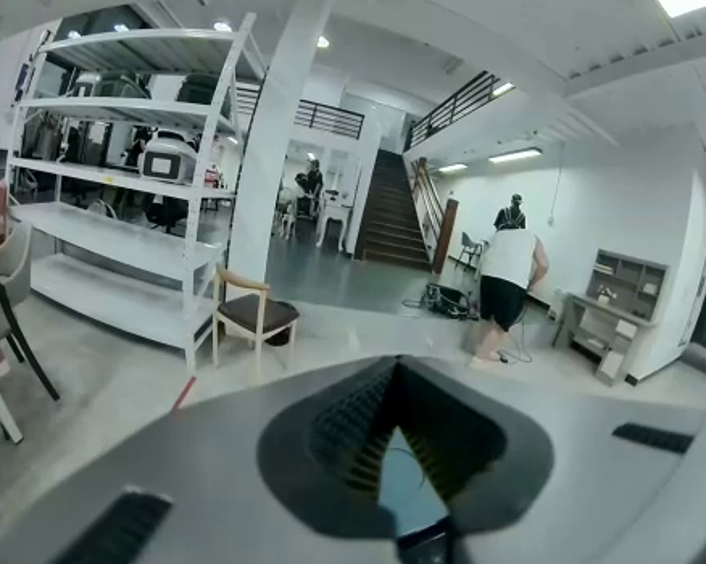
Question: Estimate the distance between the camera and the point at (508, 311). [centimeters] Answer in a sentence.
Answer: I'd estimate 182 centimeters.

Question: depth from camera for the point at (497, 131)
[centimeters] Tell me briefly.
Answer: Around 263 centimeters.

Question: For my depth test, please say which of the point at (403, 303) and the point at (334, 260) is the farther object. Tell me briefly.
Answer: Looks like the point at (334, 260).

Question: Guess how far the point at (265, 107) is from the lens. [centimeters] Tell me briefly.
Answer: 129 centimeters or so.

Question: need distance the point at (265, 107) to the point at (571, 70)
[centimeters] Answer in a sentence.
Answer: I get 261 centimeters.

